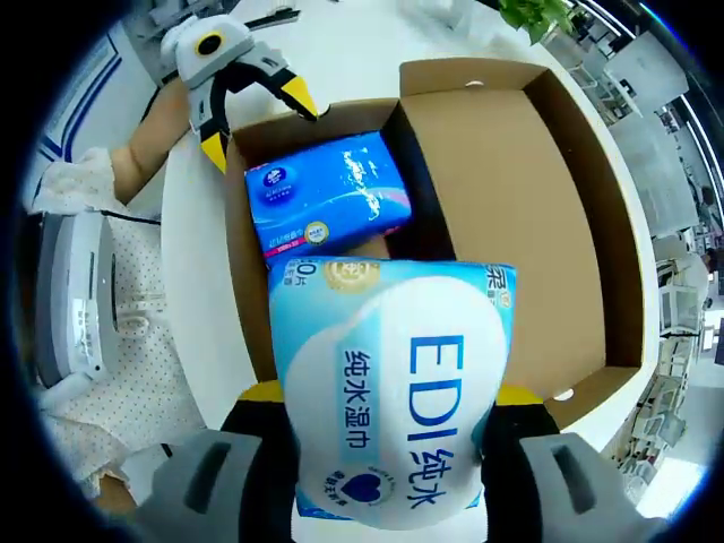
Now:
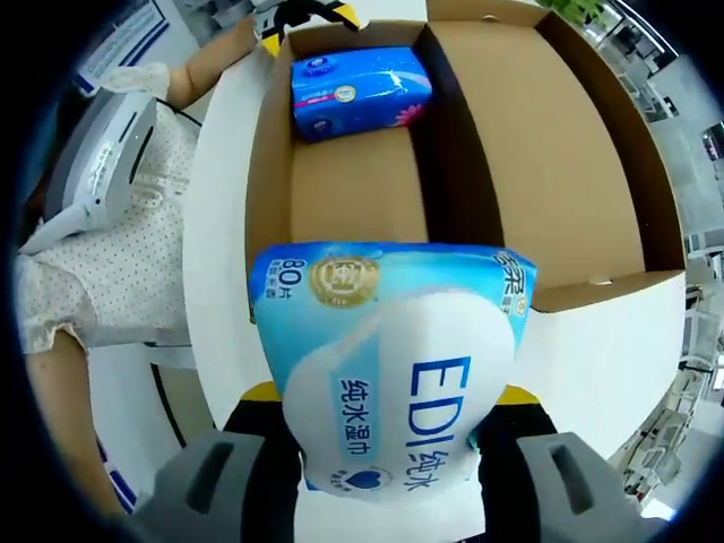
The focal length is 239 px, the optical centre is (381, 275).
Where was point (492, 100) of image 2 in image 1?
[482, 245]
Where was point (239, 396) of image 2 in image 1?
hidden
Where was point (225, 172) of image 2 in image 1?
[204, 302]
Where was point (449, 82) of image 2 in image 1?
[433, 211]
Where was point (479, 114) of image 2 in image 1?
hidden
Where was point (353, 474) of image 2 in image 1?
moved
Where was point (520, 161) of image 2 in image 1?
hidden
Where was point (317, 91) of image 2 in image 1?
[284, 232]
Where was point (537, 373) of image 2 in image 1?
hidden
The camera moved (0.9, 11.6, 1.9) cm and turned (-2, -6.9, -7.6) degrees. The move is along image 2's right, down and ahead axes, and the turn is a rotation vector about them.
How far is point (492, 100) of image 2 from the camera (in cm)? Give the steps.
Same point in image 1: (482, 245)
Lens distortion: too large to triangulate
Estimated depth ≈ 12.8 cm
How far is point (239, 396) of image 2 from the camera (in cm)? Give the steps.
Same point in image 1: hidden, so can't triangulate
Estimated depth ≈ 19.4 cm
